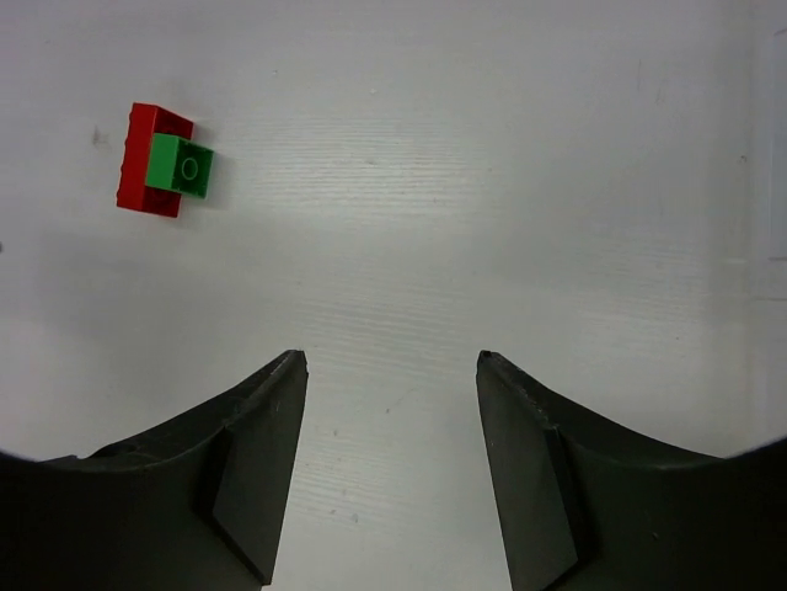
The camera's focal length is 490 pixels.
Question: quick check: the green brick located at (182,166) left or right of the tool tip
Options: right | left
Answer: left

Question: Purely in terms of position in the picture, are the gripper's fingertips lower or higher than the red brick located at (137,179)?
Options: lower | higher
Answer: lower

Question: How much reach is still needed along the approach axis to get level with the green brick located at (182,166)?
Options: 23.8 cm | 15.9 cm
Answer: 15.9 cm

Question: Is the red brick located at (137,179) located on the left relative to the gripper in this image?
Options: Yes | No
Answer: Yes

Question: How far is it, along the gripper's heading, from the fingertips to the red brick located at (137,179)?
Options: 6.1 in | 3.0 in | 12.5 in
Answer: 6.1 in

